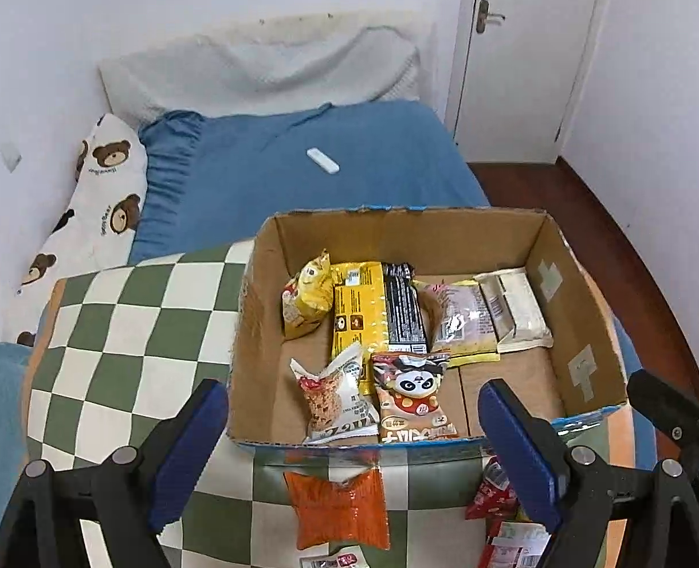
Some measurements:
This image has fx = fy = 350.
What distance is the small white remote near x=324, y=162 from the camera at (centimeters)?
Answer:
116.9 cm
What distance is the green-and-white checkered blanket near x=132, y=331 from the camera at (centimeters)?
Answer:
38.7 cm
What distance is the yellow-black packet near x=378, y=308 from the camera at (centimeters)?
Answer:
36.5 cm
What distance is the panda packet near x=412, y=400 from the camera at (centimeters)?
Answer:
30.7 cm
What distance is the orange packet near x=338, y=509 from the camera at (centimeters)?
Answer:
27.4 cm
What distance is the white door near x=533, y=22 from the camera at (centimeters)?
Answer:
121.6 cm
